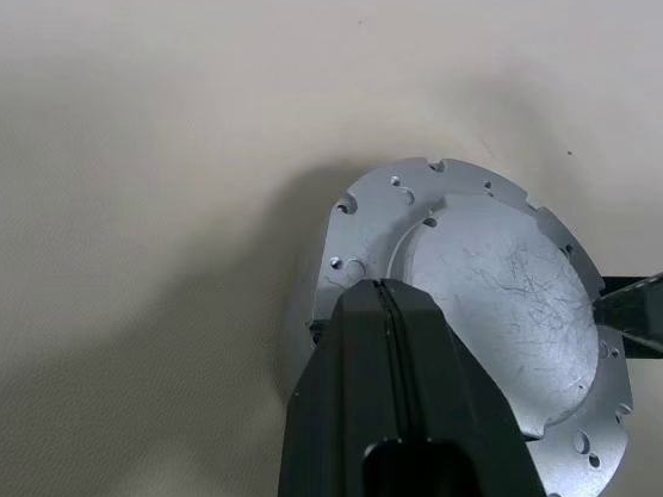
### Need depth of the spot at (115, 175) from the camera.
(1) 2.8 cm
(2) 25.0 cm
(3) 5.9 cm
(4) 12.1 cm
(4) 12.1 cm

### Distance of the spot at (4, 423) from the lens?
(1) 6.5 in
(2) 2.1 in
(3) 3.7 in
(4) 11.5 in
(3) 3.7 in

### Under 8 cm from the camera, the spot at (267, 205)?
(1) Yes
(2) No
(2) No

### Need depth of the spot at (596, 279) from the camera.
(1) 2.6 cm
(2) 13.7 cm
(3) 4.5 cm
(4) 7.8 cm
(2) 13.7 cm

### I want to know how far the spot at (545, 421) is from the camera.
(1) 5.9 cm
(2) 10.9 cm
(2) 10.9 cm

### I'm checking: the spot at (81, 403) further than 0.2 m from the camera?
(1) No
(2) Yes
(1) No

